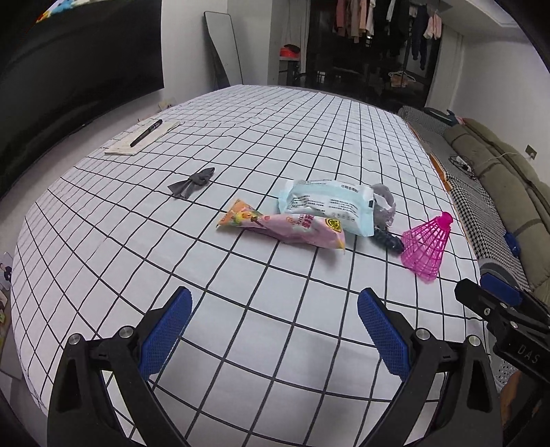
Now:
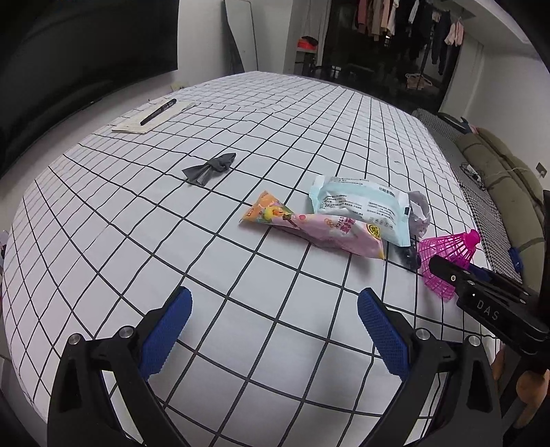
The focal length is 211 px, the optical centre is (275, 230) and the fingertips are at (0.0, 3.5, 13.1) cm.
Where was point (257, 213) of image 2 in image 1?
[229, 217]
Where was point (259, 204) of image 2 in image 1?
[231, 210]
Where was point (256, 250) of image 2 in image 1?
[230, 249]
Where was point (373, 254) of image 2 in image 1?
[334, 245]
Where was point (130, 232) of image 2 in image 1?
[125, 242]
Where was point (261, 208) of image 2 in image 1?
[233, 213]
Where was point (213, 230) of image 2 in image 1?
[195, 236]
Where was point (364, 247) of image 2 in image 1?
[326, 239]
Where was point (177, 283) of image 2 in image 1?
[165, 281]
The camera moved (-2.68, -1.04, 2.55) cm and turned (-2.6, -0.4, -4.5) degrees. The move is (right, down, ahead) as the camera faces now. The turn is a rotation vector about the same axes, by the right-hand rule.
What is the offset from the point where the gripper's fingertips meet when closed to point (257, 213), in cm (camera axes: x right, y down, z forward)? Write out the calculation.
Match in image 1: (229, 217)
Lens distortion: small
Without the rotation = (229, 217) rotated by (2.6, 0.4, 4.5) degrees = (232, 204)
Parallax in x = 232 - 257 = -25 px
Pixels from centre = 232 - 275 = -43 px
Depth = (focal length * move right - pixels from centre * move ahead) / parallax = (211 * (-2.68) - (-43) * 2.55) / (-25) = (-565.48 - (-109.65)) / (-25) = -455.83 / (-25) = 18.2 cm
Right of the camera = (x - centre x) * depth / focal length = (257 - 275) * 18.2 / 211 = -1.6 cm
Down from the camera = (y - centre y) * depth / focal length = (213 - 230) * 18.2 / 211 = -1.5 cm
Offset = (right, down, depth) - fingertips = (-1.6, -1.5, 18.2) - (0.0, 3.5, 13.1) = (-1.6, -5.0, 5.1) cm
Between the fingers? no
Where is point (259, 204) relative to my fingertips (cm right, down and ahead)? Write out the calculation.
Match in image 1: (231, 210)
Lens distortion: small
Without the rotation = (231, 210) rotated by (2.6, 0.4, 4.5) degrees = (234, 197)
Parallax in x = 234 - 259 = -25 px
Pixels from centre = 234 - 275 = -41 px
Depth = (focal length * move right - pixels from centre * move ahead) / parallax = (211 * (-2.68) - (-41) * 2.55) / (-25) = (-565.48 - (-104.55)) / (-25) = -460.93 / (-25) = 18.4 cm
Right of the camera = (x - centre x) * depth / focal length = (259 - 275) * 18.4 / 211 = -1.4 cm
Down from the camera = (y - centre y) * depth / focal length = (204 - 230) * 18.4 / 211 = -2.3 cm
Offset = (right, down, depth) - fingertips = (-1.4, -2.3, 18.4) - (0.0, 3.5, 13.1) = (-1.4, -5.8, 5.3) cm
Between the fingers? no
